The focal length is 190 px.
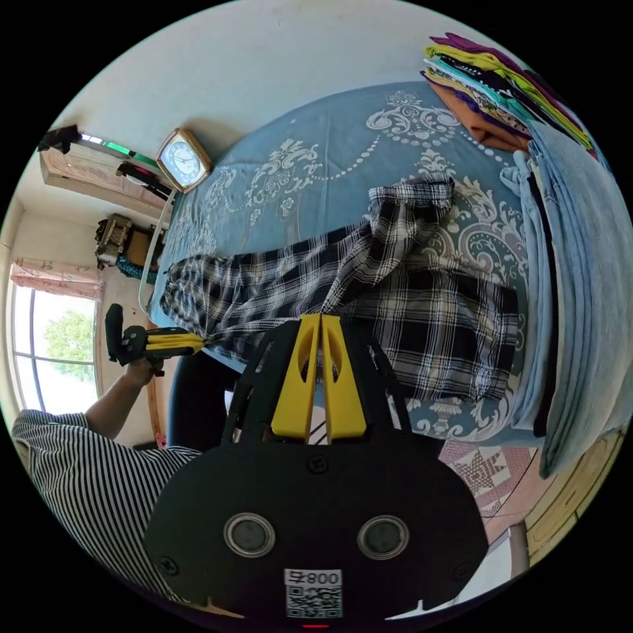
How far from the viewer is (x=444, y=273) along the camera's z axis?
243 mm

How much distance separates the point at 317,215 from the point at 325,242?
8.4cm

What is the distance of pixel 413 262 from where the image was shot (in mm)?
267

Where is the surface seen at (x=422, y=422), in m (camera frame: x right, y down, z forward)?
(0.158, 0.149, 0.237)

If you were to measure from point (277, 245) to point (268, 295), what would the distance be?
128 millimetres

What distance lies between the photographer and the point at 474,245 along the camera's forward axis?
222 millimetres

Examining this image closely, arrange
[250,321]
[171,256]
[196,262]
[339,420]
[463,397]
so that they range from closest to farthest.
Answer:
[339,420] → [463,397] → [250,321] → [196,262] → [171,256]

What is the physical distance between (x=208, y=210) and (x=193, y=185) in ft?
1.74

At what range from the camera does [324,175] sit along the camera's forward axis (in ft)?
1.25

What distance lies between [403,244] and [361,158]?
0.29m

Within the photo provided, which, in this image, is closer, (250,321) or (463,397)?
(463,397)

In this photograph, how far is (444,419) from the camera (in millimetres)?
222

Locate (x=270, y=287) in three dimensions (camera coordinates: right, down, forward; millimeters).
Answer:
(-110, -85, 407)

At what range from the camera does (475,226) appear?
219 mm

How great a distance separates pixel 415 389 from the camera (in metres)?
0.24

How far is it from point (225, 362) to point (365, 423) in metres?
0.52

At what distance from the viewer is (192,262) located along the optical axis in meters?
0.66

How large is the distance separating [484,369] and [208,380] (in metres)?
0.71

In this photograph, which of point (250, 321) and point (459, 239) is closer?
point (459, 239)

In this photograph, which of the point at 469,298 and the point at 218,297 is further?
the point at 218,297

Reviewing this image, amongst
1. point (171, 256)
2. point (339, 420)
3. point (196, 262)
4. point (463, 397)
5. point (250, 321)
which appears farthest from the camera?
point (171, 256)

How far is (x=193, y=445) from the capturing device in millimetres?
398

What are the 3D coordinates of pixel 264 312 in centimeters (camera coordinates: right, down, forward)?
(-12.2, -2.7, 40.6)
